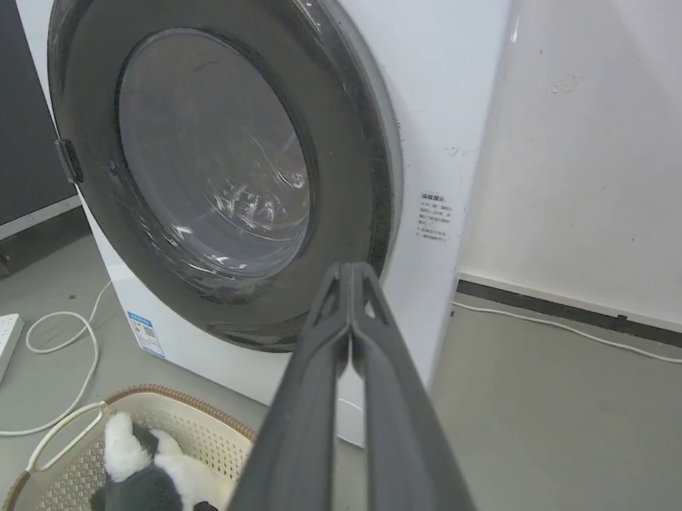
[request] is the spot at <241, 165> behind the spot at <653, 187> depth-wise
a: No
b: Yes
[reply] a
[request] How far are the spot at <24, 106> and the spot at <455, 58> from each other?
a: 47.9 inches
b: 28.7 inches
c: 17.2 inches
[reply] a
[request] The spot at <352, 43> to the spot at <411, 338>, how far?
a: 5.7 inches
b: 12.1 inches
c: 25.9 inches
[reply] b
[request] Give the depth of the spot at <628, 282> relative to the camera.
a: 55.0 inches
b: 30.7 inches
[reply] b
